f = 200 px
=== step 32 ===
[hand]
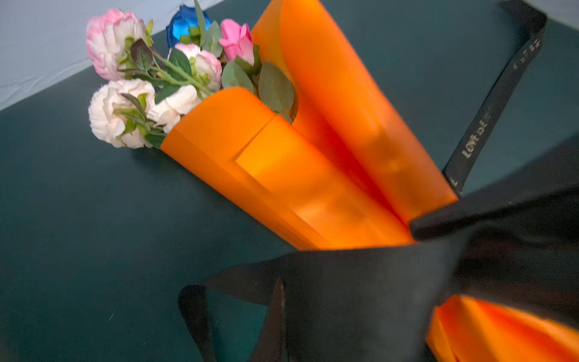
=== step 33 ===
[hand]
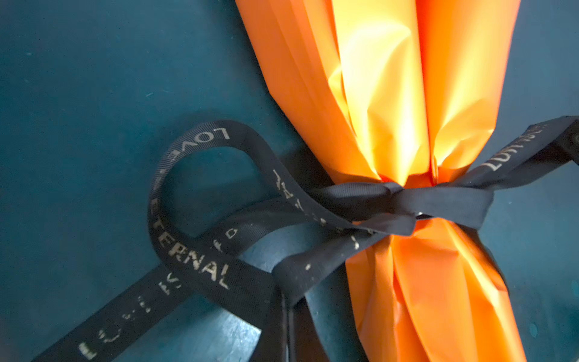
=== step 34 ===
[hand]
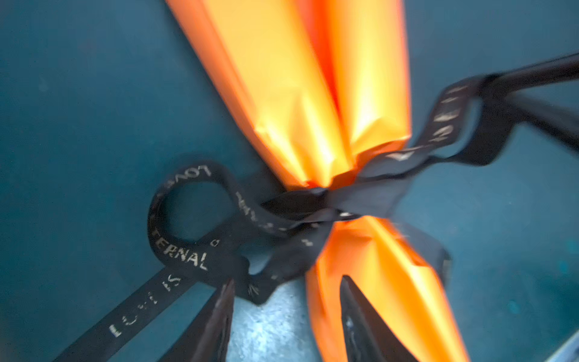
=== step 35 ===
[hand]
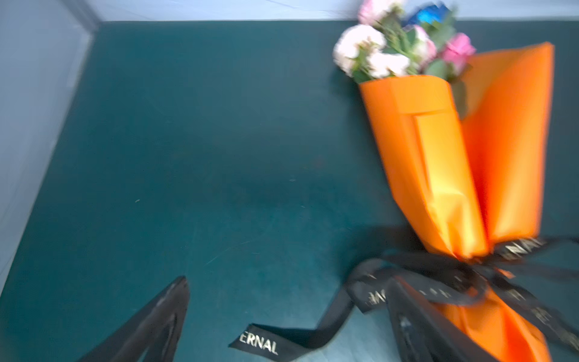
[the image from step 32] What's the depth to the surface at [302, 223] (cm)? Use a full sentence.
Along the camera's viewing axis, the surface at [302, 223] is 14 cm out.
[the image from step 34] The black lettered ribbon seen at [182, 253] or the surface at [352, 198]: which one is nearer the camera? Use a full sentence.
Comparing how far the black lettered ribbon seen at [182, 253] and the surface at [352, 198] are from the camera, the nearer is the surface at [352, 198].
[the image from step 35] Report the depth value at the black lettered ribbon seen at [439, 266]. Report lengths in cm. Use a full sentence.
The estimated depth of the black lettered ribbon seen at [439, 266] from the camera is 22 cm.
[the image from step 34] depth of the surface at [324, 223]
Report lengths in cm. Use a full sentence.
Relative to the camera, the surface at [324, 223] sits at a depth of 12 cm.
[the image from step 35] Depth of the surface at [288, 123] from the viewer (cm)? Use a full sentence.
The camera's distance to the surface at [288, 123] comes out to 33 cm.
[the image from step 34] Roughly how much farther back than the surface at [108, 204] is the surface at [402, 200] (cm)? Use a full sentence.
From the viewpoint, the surface at [402, 200] is farther than the surface at [108, 204] by approximately 5 cm.
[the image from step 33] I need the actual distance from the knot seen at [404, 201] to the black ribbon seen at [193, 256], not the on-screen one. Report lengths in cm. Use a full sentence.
Between the knot seen at [404, 201] and the black ribbon seen at [193, 256], the distance is 11 cm.
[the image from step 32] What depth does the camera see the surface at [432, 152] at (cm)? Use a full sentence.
The range from the camera to the surface at [432, 152] is 25 cm.
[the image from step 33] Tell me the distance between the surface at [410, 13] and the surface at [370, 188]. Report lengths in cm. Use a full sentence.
In the real scene, the surface at [410, 13] and the surface at [370, 188] are separated by 8 cm, point to point.
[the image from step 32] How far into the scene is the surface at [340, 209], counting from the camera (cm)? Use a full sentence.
Relative to the camera, the surface at [340, 209] sits at a depth of 14 cm.
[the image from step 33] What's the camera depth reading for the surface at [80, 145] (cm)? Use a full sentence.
Measured from the camera, the surface at [80, 145] is 11 cm away.
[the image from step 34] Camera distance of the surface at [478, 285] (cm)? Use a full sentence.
The estimated depth of the surface at [478, 285] from the camera is 21 cm.
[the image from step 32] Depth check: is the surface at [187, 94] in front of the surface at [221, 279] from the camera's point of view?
Nope.
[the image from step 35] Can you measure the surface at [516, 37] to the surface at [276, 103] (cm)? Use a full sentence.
A straight line from the surface at [516, 37] to the surface at [276, 103] would be 50 cm long.
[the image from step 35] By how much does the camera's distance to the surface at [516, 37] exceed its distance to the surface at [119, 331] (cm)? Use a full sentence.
The surface at [516, 37] is farther from the camera than the surface at [119, 331] by 34 cm.
